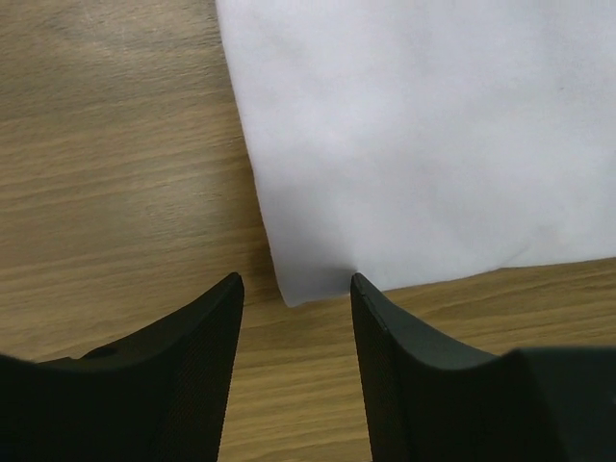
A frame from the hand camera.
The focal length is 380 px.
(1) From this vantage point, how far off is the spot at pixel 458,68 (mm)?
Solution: about 120 mm
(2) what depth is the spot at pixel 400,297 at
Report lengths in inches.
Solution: about 6.8 in
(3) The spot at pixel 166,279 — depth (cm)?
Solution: about 16.2 cm
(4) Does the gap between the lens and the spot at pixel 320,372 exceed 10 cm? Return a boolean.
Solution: true
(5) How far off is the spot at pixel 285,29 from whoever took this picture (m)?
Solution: about 0.111 m
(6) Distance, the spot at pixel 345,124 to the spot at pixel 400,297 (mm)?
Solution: about 85 mm
